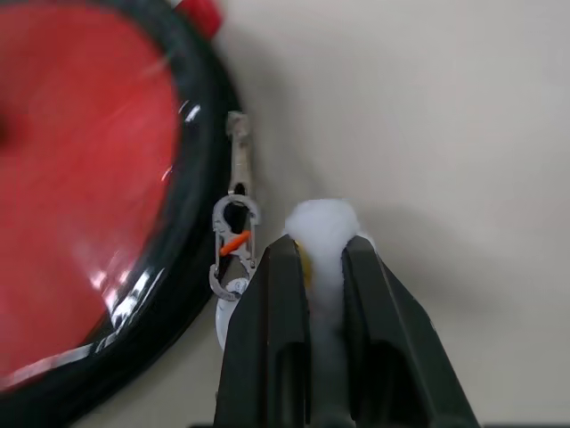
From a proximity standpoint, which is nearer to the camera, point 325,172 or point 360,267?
point 360,267

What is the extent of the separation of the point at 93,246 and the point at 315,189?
0.087 metres

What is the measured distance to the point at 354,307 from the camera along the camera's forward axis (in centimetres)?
6.6

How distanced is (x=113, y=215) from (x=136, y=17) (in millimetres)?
87

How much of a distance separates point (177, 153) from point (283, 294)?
0.081 meters

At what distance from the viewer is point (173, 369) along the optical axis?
12.6cm

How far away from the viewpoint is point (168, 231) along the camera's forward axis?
4.67 inches

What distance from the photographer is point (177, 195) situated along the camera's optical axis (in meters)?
0.121

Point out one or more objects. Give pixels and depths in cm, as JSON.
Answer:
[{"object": "charm", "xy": [322, 225], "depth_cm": 8.5}]

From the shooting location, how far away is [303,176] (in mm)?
143

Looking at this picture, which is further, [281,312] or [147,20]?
[147,20]

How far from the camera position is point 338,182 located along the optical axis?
0.142 metres

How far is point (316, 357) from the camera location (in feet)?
0.235

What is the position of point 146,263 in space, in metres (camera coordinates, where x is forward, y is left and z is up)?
(0.120, 0.046, -0.017)

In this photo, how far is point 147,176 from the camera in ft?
0.432

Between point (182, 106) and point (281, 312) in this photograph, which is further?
point (182, 106)

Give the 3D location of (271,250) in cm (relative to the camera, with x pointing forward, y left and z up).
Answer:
(7.9, 0.2, -0.8)

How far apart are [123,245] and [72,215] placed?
2.8 cm
